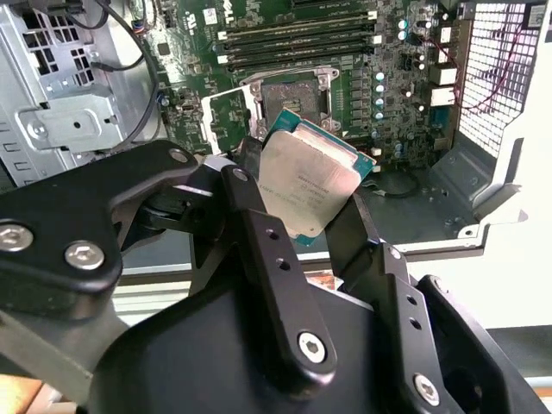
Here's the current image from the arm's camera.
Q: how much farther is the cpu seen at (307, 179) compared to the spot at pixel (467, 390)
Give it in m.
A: 0.053 meters
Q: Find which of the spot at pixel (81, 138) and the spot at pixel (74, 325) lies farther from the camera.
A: the spot at pixel (81, 138)
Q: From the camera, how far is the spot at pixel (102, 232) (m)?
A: 0.069 meters
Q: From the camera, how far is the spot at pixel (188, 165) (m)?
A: 0.104 meters
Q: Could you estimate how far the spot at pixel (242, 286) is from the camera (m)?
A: 0.076 meters
